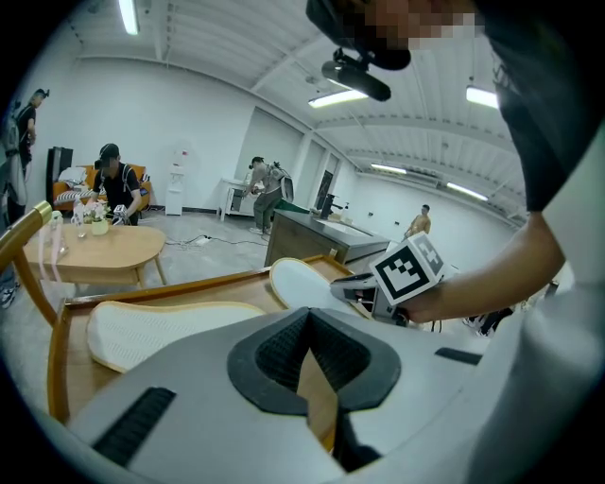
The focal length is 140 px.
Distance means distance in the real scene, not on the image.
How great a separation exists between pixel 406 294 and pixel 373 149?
186.84 inches

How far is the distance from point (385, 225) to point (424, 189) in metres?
1.779

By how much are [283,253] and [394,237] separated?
4.930 metres

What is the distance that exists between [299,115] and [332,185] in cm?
253.2

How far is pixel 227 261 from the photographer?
1.437m

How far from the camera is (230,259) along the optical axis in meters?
1.481

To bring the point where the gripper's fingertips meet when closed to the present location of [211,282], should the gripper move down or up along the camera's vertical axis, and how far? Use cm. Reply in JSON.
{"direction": "down", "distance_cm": 2.5}

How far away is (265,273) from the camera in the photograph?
0.325 meters

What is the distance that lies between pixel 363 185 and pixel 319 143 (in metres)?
2.323

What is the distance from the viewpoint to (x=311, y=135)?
340.8 centimetres

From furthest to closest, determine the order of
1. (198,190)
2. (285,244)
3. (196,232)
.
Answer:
1. (198,190)
2. (196,232)
3. (285,244)

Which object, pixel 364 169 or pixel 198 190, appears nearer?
pixel 198 190

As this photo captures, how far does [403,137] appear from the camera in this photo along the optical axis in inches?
93.60

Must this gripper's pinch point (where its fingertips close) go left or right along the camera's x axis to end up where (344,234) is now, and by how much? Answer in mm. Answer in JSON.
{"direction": "right", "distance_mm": 173}

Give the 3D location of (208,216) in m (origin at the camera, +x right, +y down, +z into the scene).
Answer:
(-1.887, -0.464, 2.458)

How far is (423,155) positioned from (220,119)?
4.573 meters

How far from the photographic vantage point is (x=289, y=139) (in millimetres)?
3229

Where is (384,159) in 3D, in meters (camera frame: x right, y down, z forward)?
(2.251, -2.336, 3.473)

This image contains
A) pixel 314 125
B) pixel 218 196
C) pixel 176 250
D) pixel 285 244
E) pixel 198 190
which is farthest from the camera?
pixel 314 125

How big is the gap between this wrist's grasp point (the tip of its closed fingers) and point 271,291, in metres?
0.202

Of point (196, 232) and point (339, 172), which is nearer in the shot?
point (196, 232)

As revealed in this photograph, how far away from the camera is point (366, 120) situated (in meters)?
2.261

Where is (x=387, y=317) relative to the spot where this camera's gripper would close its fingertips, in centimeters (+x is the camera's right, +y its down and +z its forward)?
(10.8, 5.6, 6.4)

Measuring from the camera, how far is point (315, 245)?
0.591 metres

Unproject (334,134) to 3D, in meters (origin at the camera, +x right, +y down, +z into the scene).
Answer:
(0.819, -3.040, 3.510)

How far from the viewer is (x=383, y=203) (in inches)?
181.96

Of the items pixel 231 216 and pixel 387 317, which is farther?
pixel 231 216
